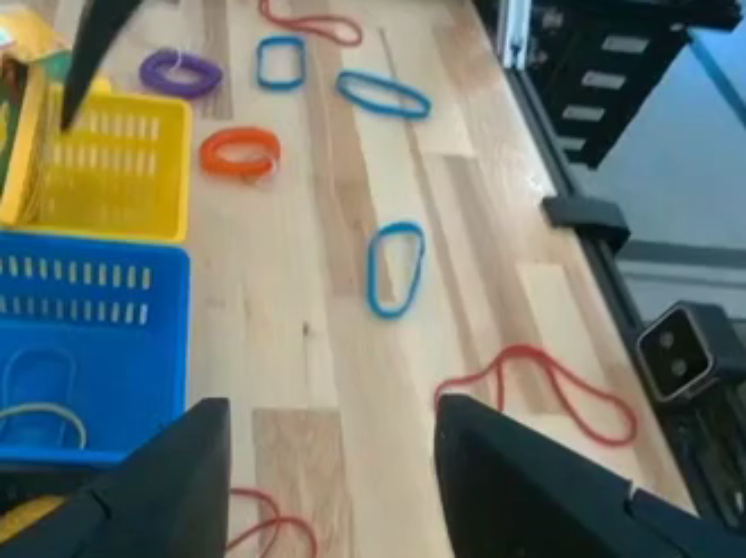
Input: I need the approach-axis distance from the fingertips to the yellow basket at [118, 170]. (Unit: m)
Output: The yellow basket at [118, 170] is 0.344 m ahead.
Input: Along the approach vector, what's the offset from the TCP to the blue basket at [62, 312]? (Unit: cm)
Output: About 25.3 cm, forward only.
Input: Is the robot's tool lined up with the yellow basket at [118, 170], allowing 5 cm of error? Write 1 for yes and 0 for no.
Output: 0
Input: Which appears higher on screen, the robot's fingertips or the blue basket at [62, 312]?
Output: In the camera image, the blue basket at [62, 312] appears higher than the robot's fingertips.
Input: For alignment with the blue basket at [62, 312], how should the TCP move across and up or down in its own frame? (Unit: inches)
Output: Shift 4.7 in left and 3.1 in down.
